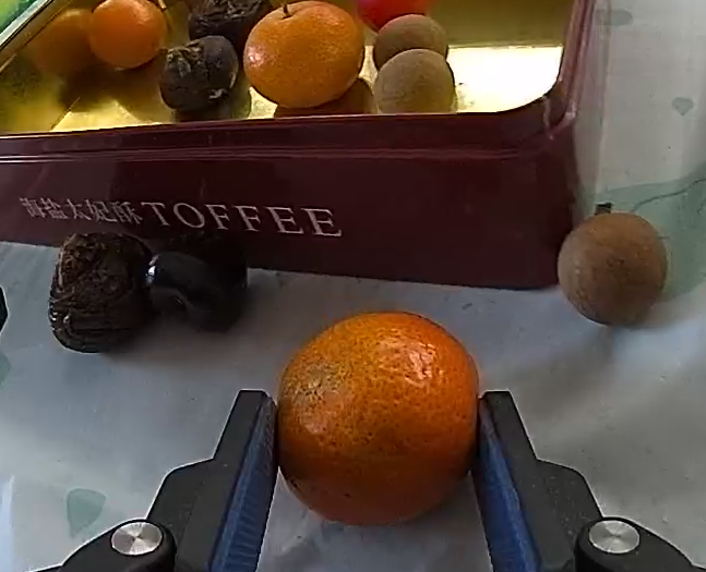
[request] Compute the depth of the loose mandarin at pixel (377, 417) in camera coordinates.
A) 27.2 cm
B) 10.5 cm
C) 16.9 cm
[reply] B
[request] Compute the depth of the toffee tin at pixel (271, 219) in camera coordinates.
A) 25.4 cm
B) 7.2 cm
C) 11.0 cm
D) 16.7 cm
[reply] D
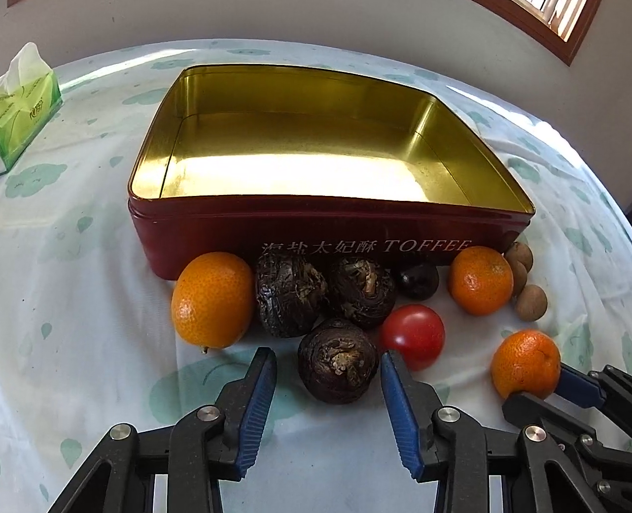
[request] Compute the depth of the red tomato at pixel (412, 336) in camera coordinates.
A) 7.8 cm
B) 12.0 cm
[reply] B
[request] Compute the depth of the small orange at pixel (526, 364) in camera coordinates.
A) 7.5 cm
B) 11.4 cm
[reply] B
